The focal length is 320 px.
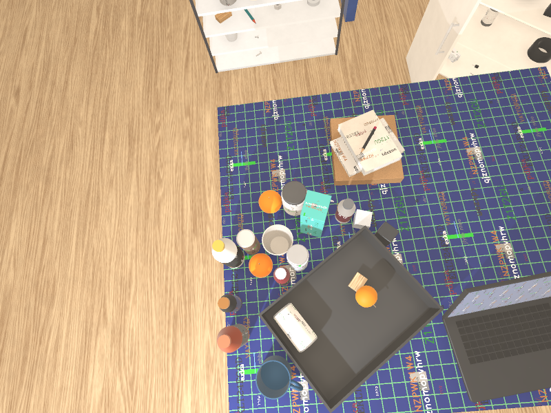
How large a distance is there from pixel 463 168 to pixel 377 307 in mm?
538

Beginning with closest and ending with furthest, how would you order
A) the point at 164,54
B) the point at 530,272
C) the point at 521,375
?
the point at 521,375 → the point at 530,272 → the point at 164,54

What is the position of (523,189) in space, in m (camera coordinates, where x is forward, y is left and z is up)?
(1.014, -0.783, 0.053)

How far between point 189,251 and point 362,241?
99.5cm

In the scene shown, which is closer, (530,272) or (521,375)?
(521,375)

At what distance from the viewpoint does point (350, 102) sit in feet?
3.797

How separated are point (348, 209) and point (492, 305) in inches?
18.37

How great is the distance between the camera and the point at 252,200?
1.073m

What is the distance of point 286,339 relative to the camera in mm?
933

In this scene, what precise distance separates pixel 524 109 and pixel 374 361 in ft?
3.199

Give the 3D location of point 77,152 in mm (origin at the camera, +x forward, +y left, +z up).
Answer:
(1912, 1178, 322)

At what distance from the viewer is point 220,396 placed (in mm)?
1462

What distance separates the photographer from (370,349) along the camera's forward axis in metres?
0.908

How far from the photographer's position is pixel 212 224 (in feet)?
5.619

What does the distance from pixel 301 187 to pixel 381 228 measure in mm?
266

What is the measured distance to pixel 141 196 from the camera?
179.3cm

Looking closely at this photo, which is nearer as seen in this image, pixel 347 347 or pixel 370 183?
pixel 347 347

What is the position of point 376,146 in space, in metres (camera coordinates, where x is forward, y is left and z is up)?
(1.003, -0.315, 0.186)

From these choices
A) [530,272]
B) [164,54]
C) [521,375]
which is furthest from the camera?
[164,54]

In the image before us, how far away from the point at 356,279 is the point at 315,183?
1.101 feet

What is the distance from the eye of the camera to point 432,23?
1563 millimetres

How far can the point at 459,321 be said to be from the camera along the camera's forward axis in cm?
90.3
